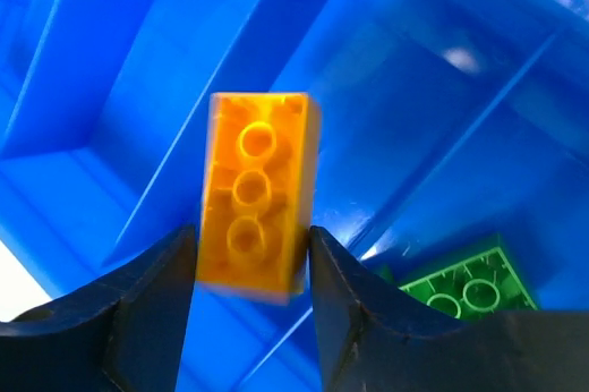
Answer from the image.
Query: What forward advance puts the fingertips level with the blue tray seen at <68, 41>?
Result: Approximately 10.3 centimeters
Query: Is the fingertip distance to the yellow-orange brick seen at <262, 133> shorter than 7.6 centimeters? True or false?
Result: True
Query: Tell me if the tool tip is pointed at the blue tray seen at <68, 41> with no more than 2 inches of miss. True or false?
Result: False
